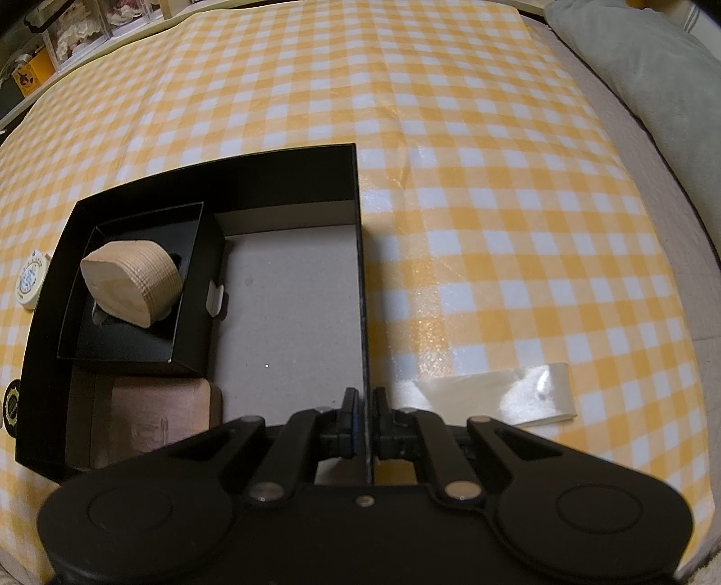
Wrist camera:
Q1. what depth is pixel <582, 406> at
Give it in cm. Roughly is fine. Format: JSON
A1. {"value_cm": 17}

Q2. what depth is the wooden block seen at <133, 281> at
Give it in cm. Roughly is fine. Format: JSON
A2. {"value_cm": 12}

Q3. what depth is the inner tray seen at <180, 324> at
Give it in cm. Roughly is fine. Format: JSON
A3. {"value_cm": 15}

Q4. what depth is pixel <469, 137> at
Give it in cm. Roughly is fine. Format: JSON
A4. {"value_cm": 25}

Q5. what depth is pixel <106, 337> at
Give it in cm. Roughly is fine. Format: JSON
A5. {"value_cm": 16}

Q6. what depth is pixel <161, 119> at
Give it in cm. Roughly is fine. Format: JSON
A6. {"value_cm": 26}

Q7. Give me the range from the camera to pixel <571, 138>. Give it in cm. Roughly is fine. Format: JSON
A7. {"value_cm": 26}

